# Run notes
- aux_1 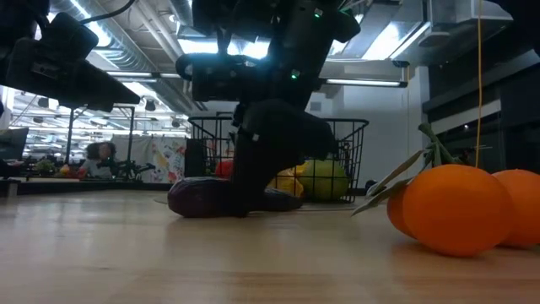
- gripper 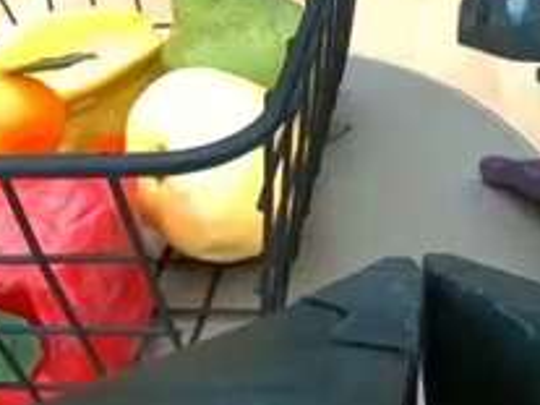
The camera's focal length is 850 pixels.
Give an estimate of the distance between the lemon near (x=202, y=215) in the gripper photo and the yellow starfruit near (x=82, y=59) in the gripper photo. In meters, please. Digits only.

0.102

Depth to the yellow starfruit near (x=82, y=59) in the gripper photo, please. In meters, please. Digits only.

0.367

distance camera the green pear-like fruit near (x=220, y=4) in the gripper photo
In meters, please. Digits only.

0.369

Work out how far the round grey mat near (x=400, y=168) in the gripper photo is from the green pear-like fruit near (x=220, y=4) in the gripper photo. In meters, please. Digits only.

0.109

